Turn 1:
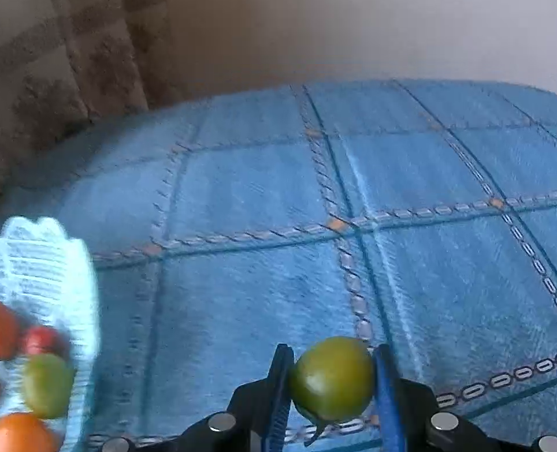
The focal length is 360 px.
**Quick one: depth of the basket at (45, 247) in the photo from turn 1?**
~7.5 in

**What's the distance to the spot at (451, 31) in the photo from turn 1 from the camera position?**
~35.9 in

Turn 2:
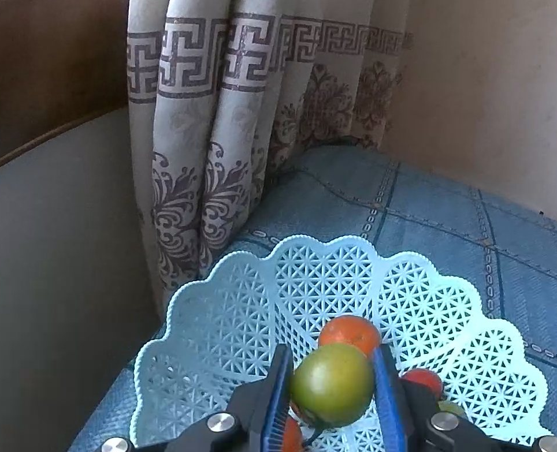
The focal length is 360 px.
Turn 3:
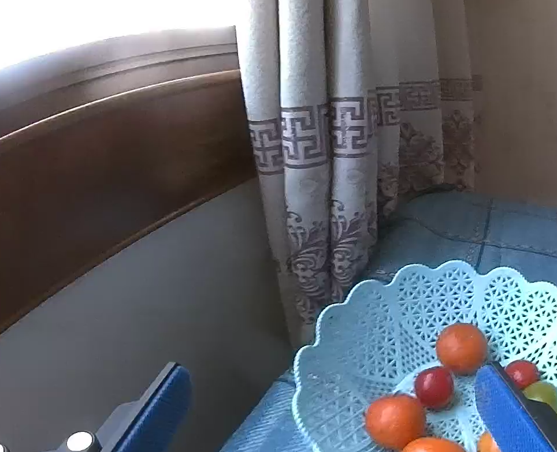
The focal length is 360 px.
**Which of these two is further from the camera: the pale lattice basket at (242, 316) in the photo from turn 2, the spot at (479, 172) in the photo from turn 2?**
the spot at (479, 172) in the photo from turn 2

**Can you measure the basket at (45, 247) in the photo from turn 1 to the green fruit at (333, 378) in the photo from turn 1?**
~7.5 in

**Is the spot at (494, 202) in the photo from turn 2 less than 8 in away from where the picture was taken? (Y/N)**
N

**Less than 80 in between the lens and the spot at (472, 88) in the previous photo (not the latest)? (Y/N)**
Y

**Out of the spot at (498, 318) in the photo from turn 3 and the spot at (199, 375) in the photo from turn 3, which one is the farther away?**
the spot at (199, 375) in the photo from turn 3

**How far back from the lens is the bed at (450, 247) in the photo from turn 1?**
~8.3 in

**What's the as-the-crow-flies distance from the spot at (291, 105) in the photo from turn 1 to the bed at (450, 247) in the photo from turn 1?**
~10.1 in

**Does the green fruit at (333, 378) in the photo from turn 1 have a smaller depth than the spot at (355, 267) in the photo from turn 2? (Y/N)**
Y

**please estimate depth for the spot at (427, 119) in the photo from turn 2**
~39.8 in

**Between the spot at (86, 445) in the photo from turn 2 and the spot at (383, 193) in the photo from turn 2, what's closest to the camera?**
the spot at (86, 445) in the photo from turn 2

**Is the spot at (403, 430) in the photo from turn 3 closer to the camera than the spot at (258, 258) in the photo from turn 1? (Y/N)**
Y

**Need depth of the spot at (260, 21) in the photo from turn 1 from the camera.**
~36.5 in

